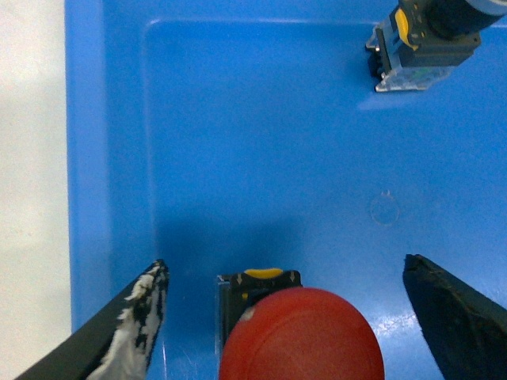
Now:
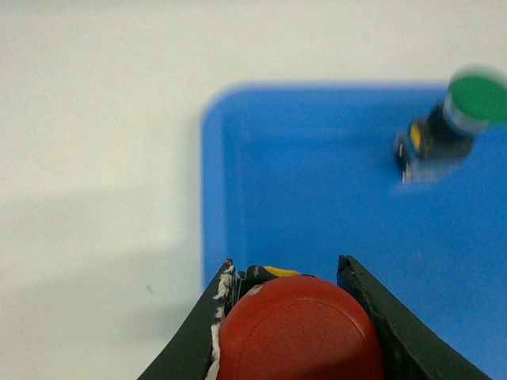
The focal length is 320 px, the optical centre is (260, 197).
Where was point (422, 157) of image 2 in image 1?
[409, 52]
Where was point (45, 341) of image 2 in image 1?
out of view
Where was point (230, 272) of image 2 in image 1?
on the gripper
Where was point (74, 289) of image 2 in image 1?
out of view
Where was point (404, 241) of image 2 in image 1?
[371, 175]
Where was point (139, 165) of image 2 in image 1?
out of view
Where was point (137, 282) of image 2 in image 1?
out of view
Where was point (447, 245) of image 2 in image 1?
[426, 180]
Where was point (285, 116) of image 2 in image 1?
out of view
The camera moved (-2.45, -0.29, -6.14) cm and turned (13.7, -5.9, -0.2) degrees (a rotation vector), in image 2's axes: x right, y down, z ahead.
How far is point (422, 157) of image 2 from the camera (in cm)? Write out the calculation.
Same point in image 1: (409, 52)
Lens distortion: small
Corrected for the turn = (409, 52) rotated by (-13.7, 5.9, 0.2) degrees = (438, 132)
Parallax in y = 132 − 157 = -25 px
Pixels from centre = 132 − 197 = -65 px
Depth = (focal length × move down − pixels from centre × move ahead) / parallax = (320 × (-0.29) − (-65) × (-6.14)) / (-25) = (-92.8 − 399.1) / (-25) = -491.9 / (-25) = 19.7 cm
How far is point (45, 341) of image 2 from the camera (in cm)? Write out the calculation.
Same point in image 1: out of view, so can't triangulate
Depth ≈ 17.1 cm
